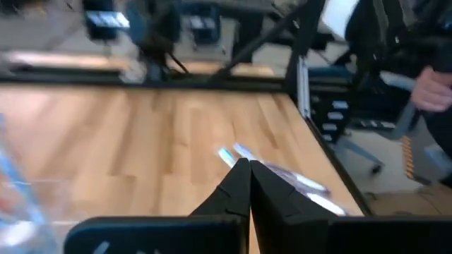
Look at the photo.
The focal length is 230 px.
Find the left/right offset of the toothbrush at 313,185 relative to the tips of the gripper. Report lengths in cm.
right 13.5 cm

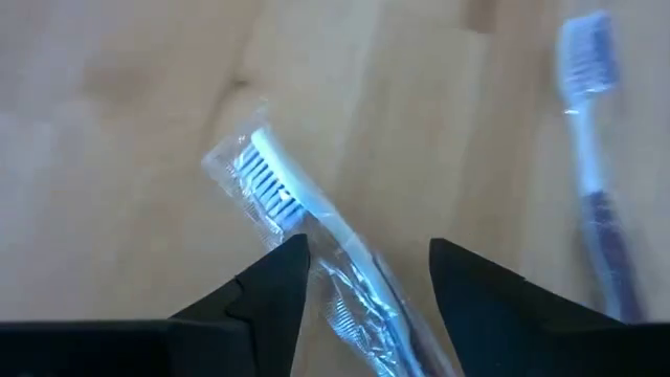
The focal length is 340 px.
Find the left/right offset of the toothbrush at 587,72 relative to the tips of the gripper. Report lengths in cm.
right 8.4 cm

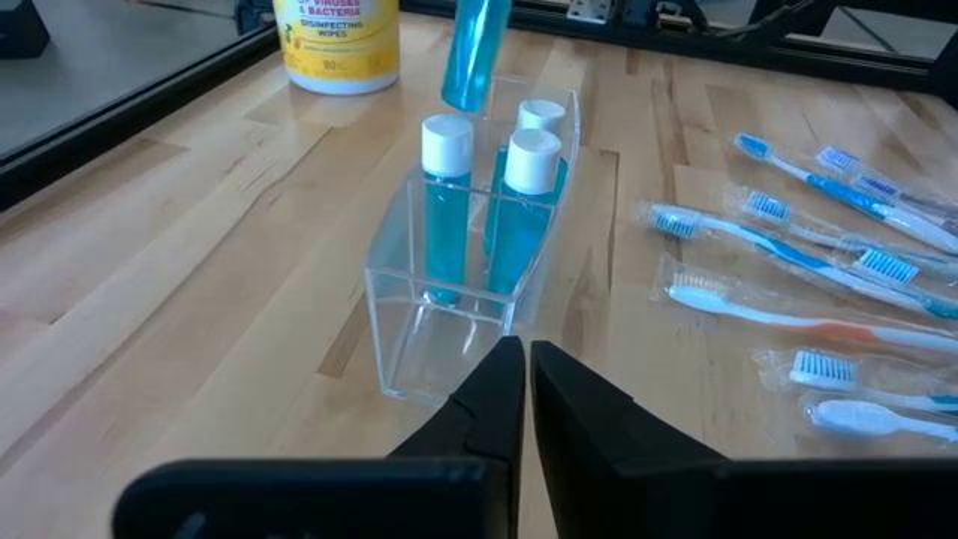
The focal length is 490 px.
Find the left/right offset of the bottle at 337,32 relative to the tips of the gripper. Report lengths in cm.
left 13.1 cm

